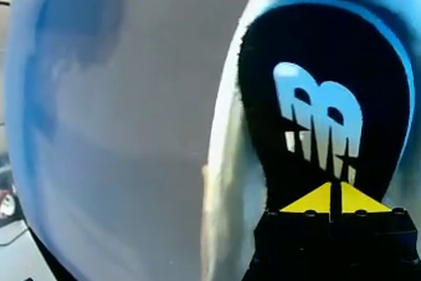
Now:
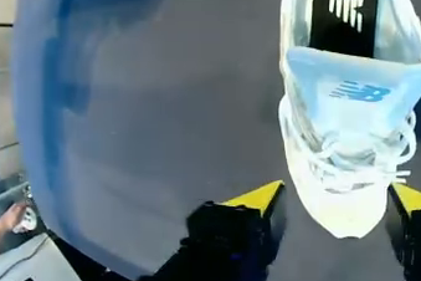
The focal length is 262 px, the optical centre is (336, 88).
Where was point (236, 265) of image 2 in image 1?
on the gripper
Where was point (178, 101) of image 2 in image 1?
[133, 171]
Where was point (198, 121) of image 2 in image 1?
[154, 200]
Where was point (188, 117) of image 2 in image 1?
[144, 192]
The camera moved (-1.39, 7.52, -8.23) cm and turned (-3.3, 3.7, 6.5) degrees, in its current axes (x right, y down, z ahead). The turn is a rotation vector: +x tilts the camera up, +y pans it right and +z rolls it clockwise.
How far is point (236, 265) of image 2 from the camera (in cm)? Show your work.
Match in image 1: it moves with the camera, so can't triangulate
Depth by eye ≈ 6.1 cm
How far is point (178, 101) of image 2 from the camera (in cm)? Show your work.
Match in image 1: (133, 171)
Lens distortion: too large to triangulate
Depth by eye ≈ 25.6 cm
